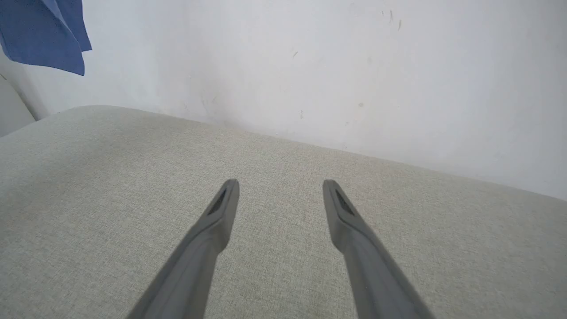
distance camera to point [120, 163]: 29.8cm
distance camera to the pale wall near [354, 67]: 41.8cm
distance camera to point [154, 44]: 51.1cm
